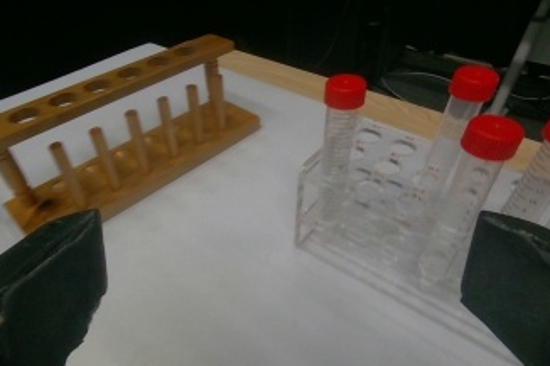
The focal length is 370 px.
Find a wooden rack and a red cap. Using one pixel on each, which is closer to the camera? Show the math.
Wooden rack: at (130, 169), depth ≈ 32.6 cm
Red cap: at (345, 96), depth ≈ 18.4 cm
Comparison: 18.4 < 32.6
Closer to the camera: red cap
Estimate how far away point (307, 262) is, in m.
0.263
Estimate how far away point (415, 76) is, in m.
1.800
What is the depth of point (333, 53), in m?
1.505
